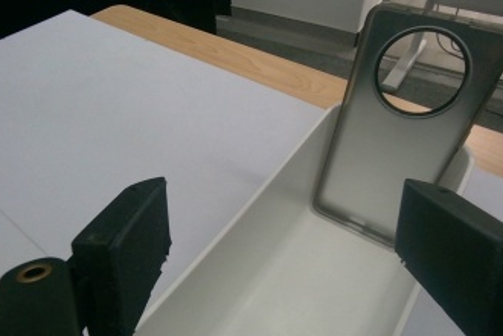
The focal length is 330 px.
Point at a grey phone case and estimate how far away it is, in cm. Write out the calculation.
Pixel: (394, 145)
Endpoints: (346, 92), (462, 142)
Span in the image = sqrt((462 - 346)^2 + (142 - 92)^2) = 126 px
Physical span ≈ 8.0 cm
Distance from the camera = focal length * physical span / span in the image = 330 * 8.0 / 126 = 21.0 cm
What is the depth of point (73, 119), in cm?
39.0
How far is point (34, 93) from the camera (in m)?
0.43
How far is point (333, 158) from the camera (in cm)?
26.2
